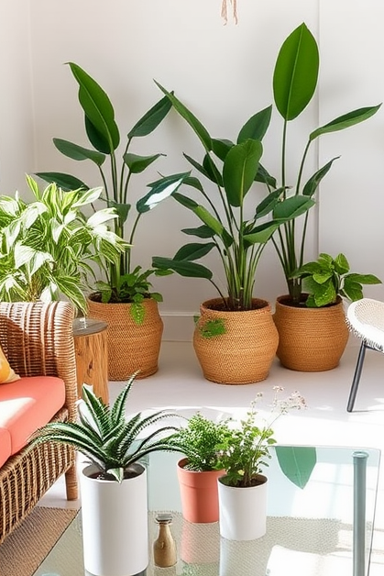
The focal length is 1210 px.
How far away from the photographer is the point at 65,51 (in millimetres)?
5990

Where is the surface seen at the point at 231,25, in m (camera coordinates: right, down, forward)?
(0.19, -1.25, 5.85)

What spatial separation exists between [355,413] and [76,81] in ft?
7.24

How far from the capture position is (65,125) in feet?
19.9

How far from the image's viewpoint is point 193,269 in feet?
18.3

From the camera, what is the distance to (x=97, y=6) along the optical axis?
5.92 metres

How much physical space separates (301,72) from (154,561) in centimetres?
327

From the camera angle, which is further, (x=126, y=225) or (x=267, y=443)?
(x=126, y=225)

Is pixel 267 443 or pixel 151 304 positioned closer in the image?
pixel 267 443

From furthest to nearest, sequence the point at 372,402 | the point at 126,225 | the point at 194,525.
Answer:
1. the point at 126,225
2. the point at 372,402
3. the point at 194,525

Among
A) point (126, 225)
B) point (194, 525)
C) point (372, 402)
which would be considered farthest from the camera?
point (126, 225)

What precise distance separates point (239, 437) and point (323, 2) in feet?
11.5

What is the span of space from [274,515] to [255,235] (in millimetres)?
2567

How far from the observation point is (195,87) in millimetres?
5918

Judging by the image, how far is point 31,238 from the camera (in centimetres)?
455

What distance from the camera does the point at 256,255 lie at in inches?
216

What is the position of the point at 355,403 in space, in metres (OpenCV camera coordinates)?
(0.68, 0.48, 4.99)

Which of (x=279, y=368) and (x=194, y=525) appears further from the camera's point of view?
(x=279, y=368)

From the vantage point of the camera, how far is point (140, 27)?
5907 millimetres

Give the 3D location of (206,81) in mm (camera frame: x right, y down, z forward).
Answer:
(73, -997, 5901)

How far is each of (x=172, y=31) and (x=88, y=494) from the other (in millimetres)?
3726

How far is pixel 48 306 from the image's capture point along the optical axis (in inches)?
159

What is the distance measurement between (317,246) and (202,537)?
3.41 meters
